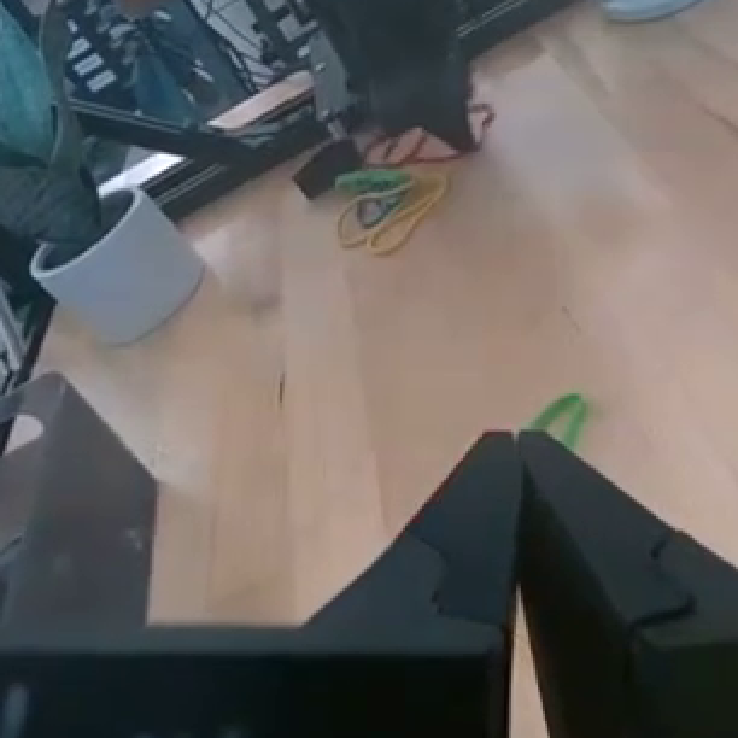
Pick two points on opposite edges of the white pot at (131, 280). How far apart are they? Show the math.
True span ~ 9.2 cm
Edge pixels: (72, 310), (172, 223)
Apparent span = sqrt((172 - 72)**2 + (310 - 223)**2) = 133 px
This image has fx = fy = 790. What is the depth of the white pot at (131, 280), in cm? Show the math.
Distance = focal length * true span / apparent span = 790 * 9.2 / 133 = 54.6 cm
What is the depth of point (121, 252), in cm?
53.1
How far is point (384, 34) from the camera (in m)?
0.436
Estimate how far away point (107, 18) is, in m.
1.764
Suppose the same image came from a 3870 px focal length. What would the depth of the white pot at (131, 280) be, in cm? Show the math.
Distance = focal length * true span / apparent span = 3870 * 9.2 / 133 = 267.7 cm
